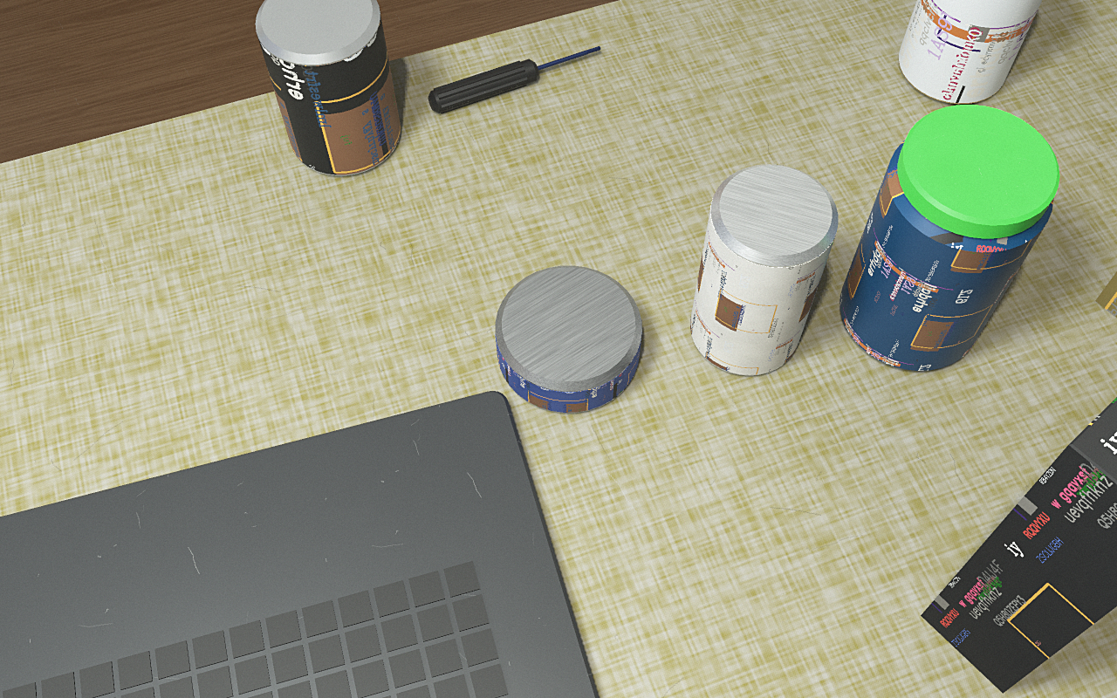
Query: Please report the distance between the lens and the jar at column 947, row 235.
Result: 584 mm.
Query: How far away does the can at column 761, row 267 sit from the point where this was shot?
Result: 593 mm.
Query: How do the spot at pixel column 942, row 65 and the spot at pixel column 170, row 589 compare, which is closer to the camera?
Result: The spot at pixel column 170, row 589.
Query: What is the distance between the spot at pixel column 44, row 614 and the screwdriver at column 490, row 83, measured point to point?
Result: 429 mm.
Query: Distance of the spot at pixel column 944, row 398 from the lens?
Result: 685 mm.
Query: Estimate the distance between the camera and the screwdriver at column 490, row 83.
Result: 791 mm.
